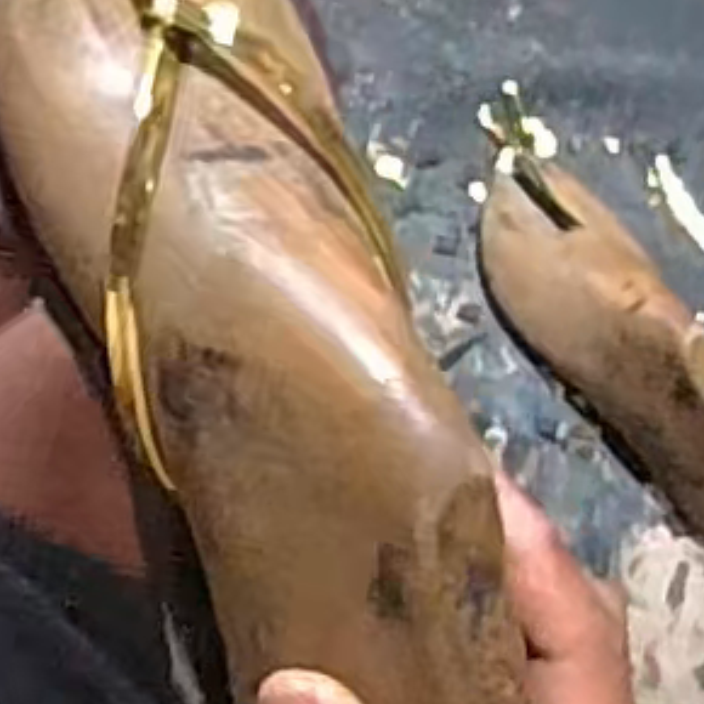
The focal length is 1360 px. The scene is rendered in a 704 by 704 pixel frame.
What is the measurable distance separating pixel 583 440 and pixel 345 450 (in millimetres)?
453

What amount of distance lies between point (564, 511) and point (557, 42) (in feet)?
0.866

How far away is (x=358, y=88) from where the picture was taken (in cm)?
74.6

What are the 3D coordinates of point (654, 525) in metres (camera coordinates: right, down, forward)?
(0.153, 0.088, 0.686)

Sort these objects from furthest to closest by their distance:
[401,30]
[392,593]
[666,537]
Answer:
1. [401,30]
2. [666,537]
3. [392,593]

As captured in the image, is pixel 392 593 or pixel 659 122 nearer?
pixel 392 593

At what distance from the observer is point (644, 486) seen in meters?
0.687

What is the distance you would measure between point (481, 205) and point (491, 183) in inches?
0.55

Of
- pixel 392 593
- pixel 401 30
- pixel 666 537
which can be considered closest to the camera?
pixel 392 593

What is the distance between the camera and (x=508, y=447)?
2.273 feet

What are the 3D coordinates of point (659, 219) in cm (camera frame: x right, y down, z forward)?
(16.7, -7.2, 73.3)

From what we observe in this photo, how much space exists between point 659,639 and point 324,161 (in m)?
0.446

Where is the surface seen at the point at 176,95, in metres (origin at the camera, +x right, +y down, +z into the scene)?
(-0.036, -0.053, 0.282)

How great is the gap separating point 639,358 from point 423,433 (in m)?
0.410

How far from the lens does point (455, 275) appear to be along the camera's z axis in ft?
2.388

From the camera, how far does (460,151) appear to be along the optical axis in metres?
0.744

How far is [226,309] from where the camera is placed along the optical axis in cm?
26.8

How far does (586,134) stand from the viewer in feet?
2.448

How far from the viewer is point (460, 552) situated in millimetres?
259

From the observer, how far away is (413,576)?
0.852 feet

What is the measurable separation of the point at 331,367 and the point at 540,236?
45.1 centimetres

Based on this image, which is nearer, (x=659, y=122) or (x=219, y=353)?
(x=219, y=353)

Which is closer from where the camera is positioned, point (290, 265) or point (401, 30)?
point (290, 265)
